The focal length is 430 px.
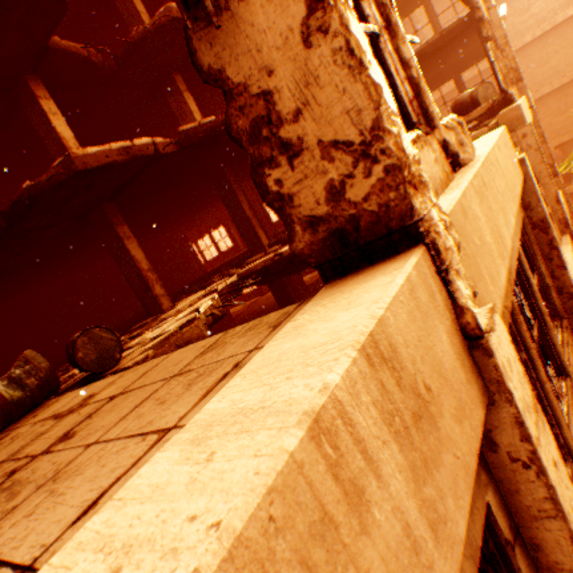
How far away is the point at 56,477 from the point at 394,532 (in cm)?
123

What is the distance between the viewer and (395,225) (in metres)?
1.79

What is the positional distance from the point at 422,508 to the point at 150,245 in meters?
20.7

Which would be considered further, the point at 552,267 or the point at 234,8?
the point at 552,267

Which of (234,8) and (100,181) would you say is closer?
(234,8)

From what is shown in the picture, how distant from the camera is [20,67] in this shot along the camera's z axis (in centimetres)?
878

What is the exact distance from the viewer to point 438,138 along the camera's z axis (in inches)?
130

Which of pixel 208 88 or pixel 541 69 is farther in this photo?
pixel 541 69

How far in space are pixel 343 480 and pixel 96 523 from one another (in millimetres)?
517

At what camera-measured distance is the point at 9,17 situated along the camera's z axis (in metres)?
7.56

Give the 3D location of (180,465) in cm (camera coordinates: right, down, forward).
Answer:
(-23, 39, 86)

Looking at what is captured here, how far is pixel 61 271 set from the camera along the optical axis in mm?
14361

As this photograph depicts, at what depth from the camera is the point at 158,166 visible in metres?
9.14

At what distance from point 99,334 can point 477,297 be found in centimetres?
395

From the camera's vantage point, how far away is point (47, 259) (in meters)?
11.2

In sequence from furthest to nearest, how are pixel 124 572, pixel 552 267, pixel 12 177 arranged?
1. pixel 12 177
2. pixel 552 267
3. pixel 124 572

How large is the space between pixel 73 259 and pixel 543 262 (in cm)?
1275

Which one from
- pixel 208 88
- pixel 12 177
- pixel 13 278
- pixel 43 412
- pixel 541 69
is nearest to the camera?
pixel 43 412

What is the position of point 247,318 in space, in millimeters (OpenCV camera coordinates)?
(-2033, 1715, 21510)

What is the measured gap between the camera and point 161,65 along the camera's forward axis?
40.6ft

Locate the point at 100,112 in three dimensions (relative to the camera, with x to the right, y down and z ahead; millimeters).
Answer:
(-5498, -5023, 12611)

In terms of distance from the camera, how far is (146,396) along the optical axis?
1958 mm

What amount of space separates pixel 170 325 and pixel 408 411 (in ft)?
16.8
